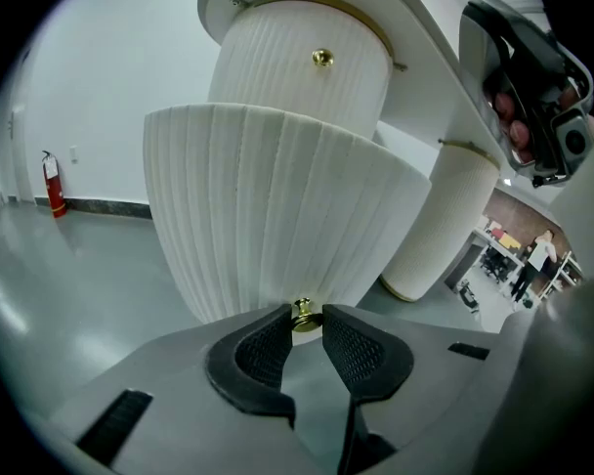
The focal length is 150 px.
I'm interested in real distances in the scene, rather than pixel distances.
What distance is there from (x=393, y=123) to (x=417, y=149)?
0.250m

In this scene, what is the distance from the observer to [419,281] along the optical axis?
0.567 meters

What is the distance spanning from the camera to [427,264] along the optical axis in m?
0.526

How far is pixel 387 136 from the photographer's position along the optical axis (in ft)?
2.019

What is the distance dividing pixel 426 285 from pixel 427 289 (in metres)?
0.057

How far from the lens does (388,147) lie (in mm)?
651

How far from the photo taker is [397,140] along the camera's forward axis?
2.061 ft

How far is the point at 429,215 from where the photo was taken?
494mm

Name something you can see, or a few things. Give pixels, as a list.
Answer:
- red fire extinguisher (53, 185)

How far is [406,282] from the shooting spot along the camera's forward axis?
1.981 ft

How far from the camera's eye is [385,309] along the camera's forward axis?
61.2 cm

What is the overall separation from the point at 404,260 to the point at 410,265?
37mm

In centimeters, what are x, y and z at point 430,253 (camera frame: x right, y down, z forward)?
(58.3, 7.4, 50.9)

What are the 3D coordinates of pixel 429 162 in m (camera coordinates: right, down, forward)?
(0.888, -0.502, 0.715)
